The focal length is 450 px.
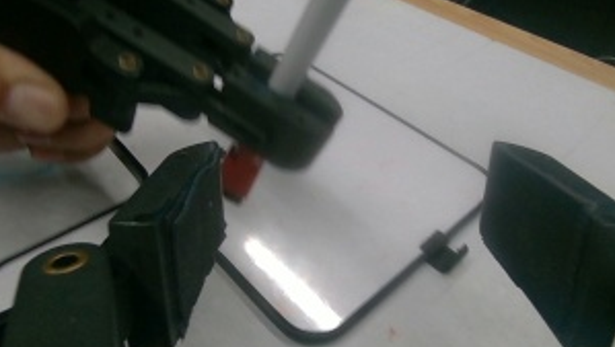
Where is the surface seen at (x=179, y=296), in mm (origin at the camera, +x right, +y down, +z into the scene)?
(-21, 20, 74)

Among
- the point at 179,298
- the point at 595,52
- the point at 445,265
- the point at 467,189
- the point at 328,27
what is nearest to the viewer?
the point at 179,298

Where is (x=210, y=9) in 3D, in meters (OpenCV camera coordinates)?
(-0.035, -0.060, 0.162)

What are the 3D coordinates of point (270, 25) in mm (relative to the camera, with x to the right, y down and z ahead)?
(-34, -135, 404)

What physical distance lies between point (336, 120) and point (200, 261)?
8.4cm

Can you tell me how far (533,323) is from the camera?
201mm

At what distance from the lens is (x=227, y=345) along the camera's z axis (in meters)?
0.184

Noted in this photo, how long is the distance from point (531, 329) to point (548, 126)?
6.95 inches

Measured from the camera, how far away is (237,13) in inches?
16.46

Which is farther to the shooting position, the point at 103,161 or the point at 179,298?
the point at 103,161

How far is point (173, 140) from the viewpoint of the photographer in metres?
0.271

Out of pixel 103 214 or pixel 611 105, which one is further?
pixel 611 105

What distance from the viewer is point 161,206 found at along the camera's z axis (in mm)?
71

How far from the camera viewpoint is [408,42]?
1.321 feet

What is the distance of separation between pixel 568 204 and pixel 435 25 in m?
0.401

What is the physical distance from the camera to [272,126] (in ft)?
0.480

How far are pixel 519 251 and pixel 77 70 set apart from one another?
0.131 m

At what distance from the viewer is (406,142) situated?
0.285 meters

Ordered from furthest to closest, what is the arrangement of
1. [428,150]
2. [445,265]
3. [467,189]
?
[428,150] > [467,189] > [445,265]

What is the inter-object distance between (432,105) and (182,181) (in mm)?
279

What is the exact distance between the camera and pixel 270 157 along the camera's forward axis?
0.503 ft

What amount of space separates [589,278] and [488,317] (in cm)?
14.5

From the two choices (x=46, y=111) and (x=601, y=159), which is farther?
(x=601, y=159)
